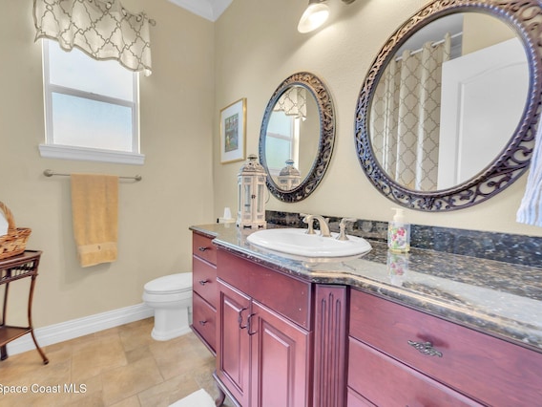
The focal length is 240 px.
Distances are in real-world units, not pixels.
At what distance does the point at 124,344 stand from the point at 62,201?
3.83ft

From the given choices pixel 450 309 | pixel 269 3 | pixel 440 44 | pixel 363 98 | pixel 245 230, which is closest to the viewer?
pixel 450 309

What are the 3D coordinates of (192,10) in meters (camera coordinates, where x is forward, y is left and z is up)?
(2.23, 0.75, 1.83)

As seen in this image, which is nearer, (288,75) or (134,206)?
(288,75)

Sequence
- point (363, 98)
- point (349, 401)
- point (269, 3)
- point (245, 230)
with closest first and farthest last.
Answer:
point (349, 401) < point (363, 98) < point (245, 230) < point (269, 3)

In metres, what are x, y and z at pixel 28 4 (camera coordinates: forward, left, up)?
(1.54, 1.64, 1.34)

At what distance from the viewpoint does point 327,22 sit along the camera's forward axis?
53.4 inches

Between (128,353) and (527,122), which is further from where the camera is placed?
(128,353)

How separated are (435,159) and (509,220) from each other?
0.31m

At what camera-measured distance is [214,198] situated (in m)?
2.47

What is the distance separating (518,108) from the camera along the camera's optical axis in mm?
793

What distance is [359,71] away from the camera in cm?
122

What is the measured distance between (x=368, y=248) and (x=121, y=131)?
210 cm

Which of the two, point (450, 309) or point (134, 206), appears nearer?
point (450, 309)

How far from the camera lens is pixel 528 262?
2.51ft

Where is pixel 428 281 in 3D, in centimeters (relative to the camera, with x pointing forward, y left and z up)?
(63, -41, -20)

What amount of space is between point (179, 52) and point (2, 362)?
2.72 metres

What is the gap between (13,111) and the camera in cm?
152

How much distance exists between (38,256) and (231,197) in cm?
138

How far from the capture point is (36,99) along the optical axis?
1593mm

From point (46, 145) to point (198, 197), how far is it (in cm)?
120

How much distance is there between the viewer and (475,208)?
34.7 inches

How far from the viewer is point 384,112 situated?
3.70 ft
